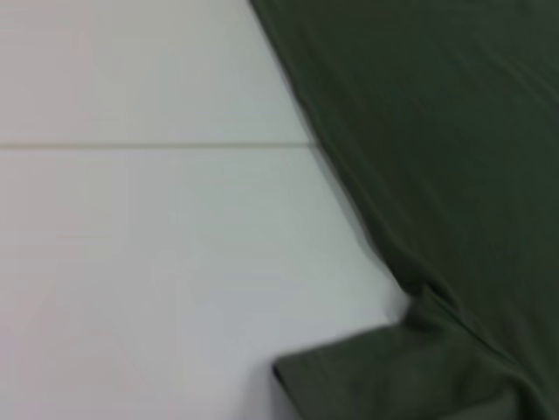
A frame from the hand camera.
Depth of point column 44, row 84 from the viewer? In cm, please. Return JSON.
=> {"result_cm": 35.4}
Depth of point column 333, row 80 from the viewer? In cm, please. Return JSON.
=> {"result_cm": 42.5}
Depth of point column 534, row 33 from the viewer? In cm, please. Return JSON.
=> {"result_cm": 57.3}
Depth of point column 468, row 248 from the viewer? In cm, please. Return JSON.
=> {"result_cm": 32.2}
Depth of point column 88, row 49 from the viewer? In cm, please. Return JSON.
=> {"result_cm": 39.2}
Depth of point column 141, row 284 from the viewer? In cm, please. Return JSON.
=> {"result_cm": 26.2}
